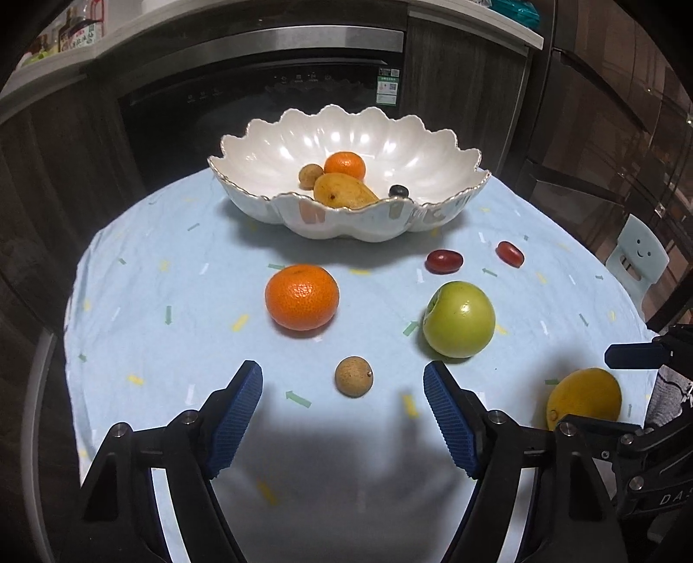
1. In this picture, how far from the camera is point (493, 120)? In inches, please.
18.4 inches
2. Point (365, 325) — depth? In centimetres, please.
18.2 centimetres
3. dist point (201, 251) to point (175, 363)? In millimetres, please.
112 millimetres
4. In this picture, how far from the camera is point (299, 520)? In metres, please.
0.101 metres
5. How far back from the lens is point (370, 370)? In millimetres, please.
146 millimetres
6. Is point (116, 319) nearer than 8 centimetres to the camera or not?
No
